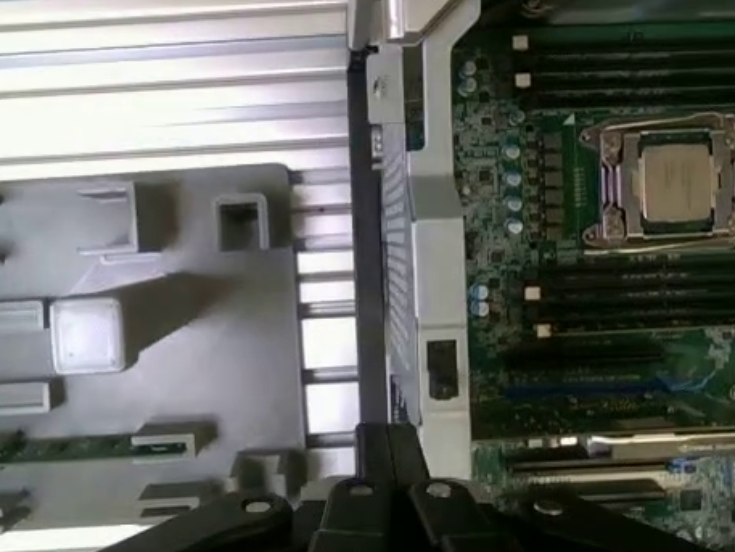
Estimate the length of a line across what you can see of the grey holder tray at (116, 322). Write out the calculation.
Actual size: about 20.3 cm
Opposite edges: (94, 179), (118, 522)
Apparent size = sqrt((118 - 94)^2 + (522 - 179)^2) = 344 px
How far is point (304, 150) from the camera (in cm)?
37.8
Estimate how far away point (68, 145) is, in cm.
37.7
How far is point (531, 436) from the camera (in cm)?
28.9
